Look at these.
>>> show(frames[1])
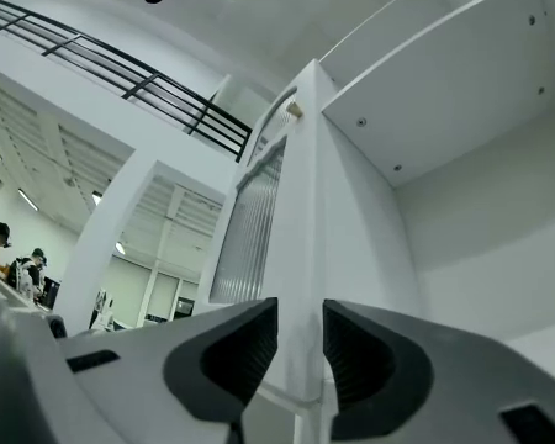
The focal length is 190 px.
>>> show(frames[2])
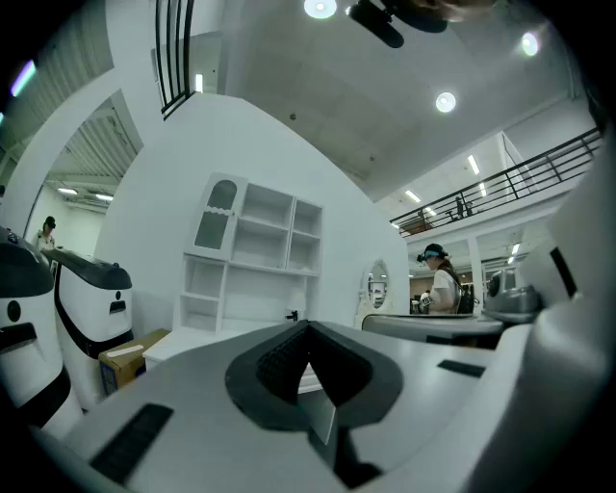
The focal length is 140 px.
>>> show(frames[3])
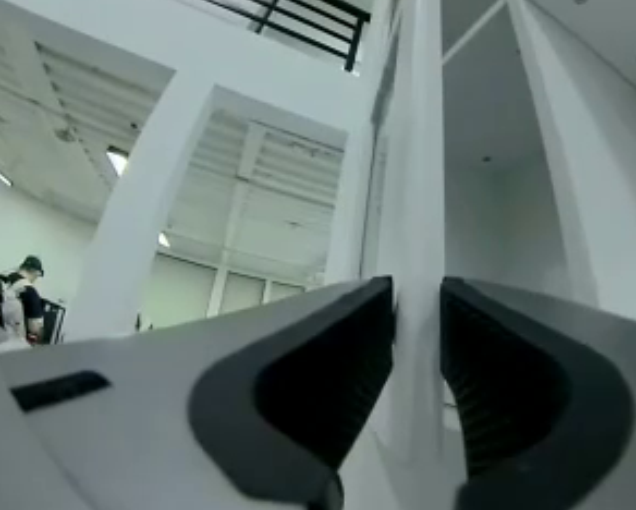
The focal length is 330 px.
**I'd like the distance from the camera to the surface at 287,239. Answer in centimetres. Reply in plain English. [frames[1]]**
Its depth is about 16.1 cm.

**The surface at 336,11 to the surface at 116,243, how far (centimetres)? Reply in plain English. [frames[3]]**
About 242.5 cm, straight-line.

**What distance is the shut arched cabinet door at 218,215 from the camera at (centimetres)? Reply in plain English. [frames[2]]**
88.9 cm.

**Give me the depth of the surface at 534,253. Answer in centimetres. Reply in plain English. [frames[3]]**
That's 42.2 cm.

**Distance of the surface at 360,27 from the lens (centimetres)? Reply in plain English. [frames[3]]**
That's 219.1 cm.

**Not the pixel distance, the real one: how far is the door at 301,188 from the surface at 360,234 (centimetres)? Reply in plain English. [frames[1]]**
Estimated: 7.9 cm.

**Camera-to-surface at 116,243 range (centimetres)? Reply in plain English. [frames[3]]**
Depth: 139.0 cm.

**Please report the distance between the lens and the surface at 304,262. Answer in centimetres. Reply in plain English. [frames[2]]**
132.4 cm.

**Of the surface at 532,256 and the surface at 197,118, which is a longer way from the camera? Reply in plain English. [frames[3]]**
The surface at 197,118, by depth.

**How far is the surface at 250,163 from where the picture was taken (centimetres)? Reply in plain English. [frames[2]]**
134.7 cm, roughly.

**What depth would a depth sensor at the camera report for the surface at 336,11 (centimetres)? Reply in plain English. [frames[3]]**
The camera is 233.7 cm from the surface at 336,11.

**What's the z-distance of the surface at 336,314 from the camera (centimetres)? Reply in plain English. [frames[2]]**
Around 136.1 cm.

